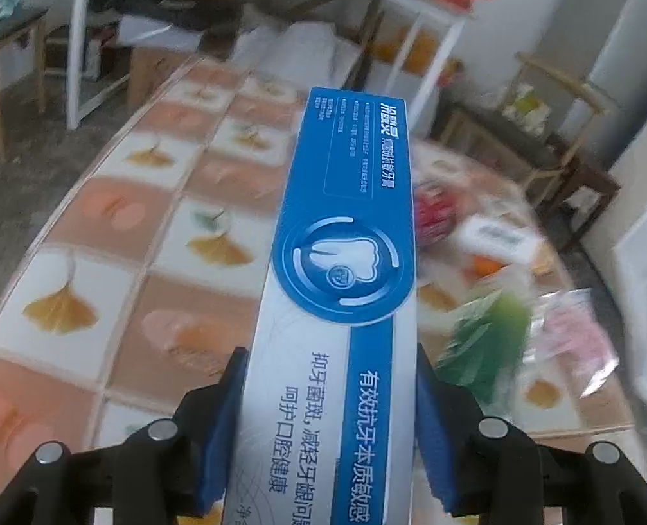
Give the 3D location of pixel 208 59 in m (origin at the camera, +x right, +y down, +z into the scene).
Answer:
(-0.217, -0.380, 0.646)

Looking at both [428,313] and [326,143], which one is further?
[428,313]

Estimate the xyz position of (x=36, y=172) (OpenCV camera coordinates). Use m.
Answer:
(-0.866, -0.269, 0.936)

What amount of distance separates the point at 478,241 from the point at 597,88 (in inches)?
76.38

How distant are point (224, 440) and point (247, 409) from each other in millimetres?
13

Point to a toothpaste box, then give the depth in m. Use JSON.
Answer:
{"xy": [334, 339], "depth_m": 0.111}

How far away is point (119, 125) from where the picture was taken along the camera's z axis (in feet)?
4.051

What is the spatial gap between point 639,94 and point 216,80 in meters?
2.192

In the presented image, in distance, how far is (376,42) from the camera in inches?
74.26

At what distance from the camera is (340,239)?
0.132 metres

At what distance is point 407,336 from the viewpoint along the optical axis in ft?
0.375

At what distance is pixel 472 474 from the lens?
6.9 cm

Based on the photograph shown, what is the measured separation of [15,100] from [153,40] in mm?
725

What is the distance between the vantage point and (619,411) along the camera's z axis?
1.048 ft

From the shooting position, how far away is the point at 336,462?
0.092 m

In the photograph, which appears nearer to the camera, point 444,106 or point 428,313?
point 428,313

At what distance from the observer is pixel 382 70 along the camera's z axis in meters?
1.722

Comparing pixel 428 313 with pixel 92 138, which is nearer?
pixel 428 313
